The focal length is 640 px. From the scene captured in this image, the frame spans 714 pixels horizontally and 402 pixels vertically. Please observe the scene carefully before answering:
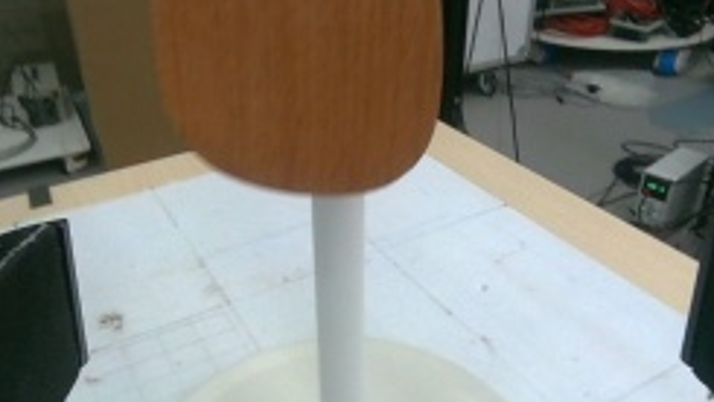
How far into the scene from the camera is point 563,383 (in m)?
0.377

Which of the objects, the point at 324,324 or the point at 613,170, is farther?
the point at 613,170

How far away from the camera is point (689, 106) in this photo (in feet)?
8.045

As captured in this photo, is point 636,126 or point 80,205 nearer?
point 80,205

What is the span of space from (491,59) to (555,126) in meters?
0.425

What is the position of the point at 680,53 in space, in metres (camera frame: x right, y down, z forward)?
(1.348, -0.615, 2.758)

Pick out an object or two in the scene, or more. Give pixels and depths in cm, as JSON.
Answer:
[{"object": "pole", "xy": [339, 336], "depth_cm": 24.5}]

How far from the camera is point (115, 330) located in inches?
16.43

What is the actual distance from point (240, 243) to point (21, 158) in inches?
63.51

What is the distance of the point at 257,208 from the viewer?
1.840ft

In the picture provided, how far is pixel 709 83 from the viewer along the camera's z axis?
2.668m

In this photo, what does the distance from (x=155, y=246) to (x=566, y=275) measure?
1.047 feet

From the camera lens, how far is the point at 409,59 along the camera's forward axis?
0.161 m

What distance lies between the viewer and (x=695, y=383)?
37.6cm

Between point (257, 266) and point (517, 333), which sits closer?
point (517, 333)

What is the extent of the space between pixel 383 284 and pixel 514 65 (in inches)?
98.02

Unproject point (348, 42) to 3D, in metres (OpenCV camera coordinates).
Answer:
(-0.003, -0.040, 0.160)

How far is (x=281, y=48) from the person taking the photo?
16.2 cm
